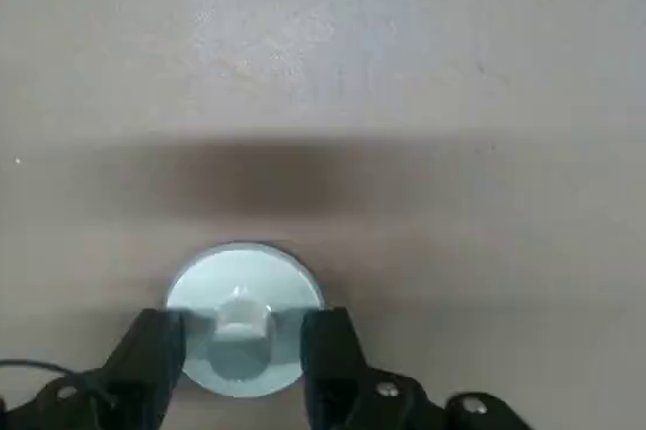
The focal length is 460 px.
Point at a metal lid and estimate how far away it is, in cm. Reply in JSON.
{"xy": [243, 286], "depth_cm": 16.4}
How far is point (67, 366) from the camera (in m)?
0.18
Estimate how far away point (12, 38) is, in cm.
16.1
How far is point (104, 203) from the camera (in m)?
0.17
